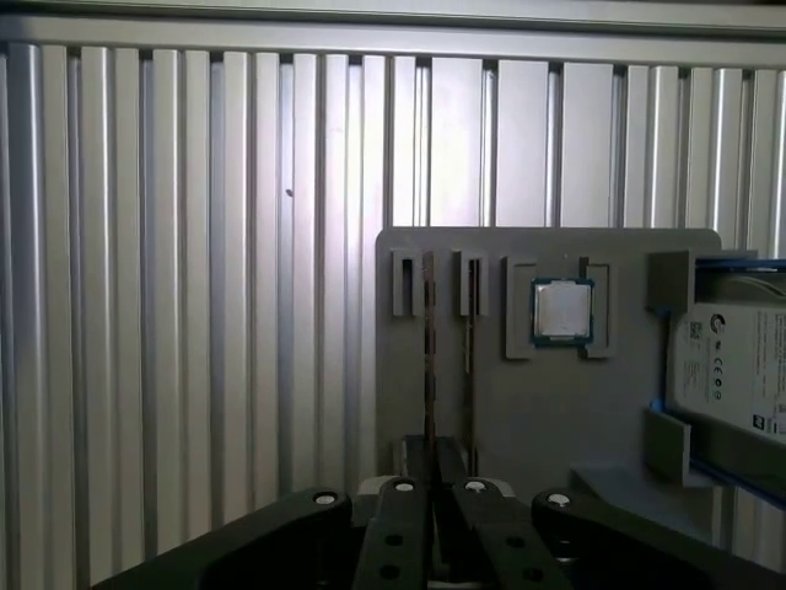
**Would the claim 'the white drive label located at (x=730, y=347) sits to the left of the square silver processor chip located at (x=563, y=301) from the camera's view' be a mistake? Format: JSON**
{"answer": "yes"}

**A tight bounding box around the square silver processor chip located at (x=563, y=301) must grow to also include the white drive label located at (x=730, y=347). Which side edge has to be pushed outward, the right or left one? Format: JSON**
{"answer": "right"}

